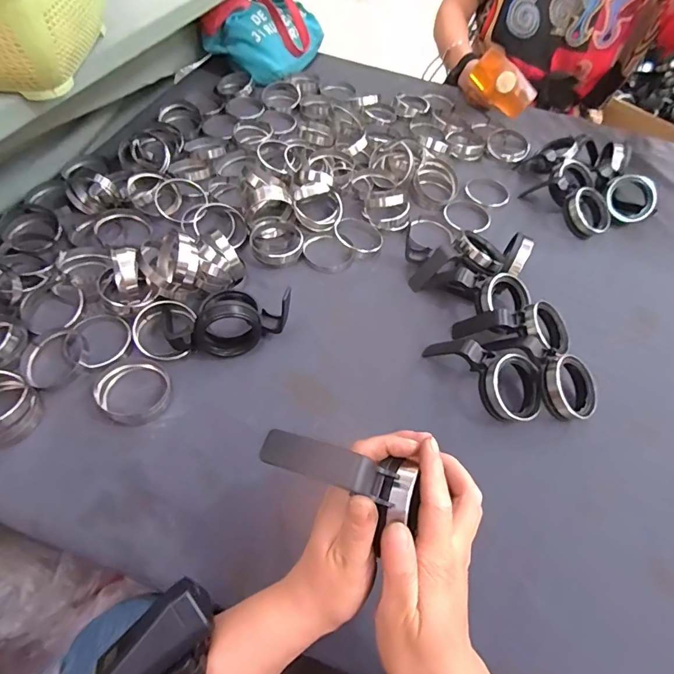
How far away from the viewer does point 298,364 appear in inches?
19.68

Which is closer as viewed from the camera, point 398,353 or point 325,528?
point 325,528

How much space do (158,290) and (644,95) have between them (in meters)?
1.363

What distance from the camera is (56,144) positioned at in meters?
0.685

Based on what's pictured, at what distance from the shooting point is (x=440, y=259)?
1.830ft

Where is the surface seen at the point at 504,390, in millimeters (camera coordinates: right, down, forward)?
(198, 63, 508)

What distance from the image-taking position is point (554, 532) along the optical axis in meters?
0.423

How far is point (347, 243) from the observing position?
1.966 ft

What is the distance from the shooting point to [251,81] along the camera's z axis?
807 millimetres

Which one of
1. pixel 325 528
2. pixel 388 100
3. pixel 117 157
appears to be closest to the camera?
pixel 325 528

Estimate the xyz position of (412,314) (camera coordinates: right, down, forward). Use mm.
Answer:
(99, -29, 557)

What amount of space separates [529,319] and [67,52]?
569mm

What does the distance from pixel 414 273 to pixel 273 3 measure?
639 mm

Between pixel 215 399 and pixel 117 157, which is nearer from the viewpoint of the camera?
pixel 215 399

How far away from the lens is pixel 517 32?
2.862ft

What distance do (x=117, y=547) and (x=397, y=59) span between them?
2.388 metres

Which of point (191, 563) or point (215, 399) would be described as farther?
point (215, 399)

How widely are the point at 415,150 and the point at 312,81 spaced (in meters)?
0.290

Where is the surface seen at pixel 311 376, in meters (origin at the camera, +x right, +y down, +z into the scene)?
(-0.030, 0.046, 0.495)

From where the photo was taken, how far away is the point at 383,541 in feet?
0.836

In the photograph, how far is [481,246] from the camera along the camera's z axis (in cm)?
59.0

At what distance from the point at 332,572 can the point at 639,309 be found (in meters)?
0.575

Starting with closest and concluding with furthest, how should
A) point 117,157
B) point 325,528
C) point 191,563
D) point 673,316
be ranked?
1. point 325,528
2. point 191,563
3. point 673,316
4. point 117,157
